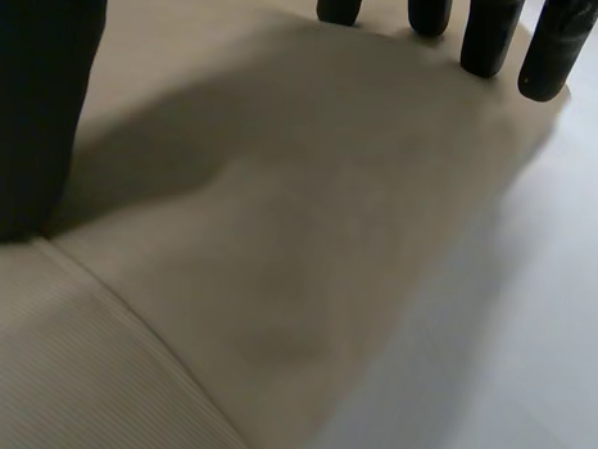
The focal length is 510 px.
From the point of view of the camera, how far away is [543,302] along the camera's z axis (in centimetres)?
16.1

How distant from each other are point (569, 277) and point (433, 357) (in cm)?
6.7

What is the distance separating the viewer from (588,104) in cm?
28.8

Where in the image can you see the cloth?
[308,204]

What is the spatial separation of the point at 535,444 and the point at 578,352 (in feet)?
0.12

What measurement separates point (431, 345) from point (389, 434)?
30 mm

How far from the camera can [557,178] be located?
0.22m

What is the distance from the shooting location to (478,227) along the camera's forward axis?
18.4 centimetres

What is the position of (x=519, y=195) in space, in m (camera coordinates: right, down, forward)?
(0.091, -0.012, 0.204)

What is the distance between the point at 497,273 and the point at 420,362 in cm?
4.9

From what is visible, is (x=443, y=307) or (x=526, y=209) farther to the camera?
(x=526, y=209)

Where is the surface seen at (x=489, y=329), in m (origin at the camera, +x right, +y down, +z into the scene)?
(0.057, 0.032, 0.150)

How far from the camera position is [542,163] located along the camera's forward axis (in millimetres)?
226

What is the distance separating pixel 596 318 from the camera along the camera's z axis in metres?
0.16

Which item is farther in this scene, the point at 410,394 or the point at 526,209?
the point at 526,209

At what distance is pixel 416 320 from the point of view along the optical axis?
0.15 m

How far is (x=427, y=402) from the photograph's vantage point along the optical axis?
131 mm
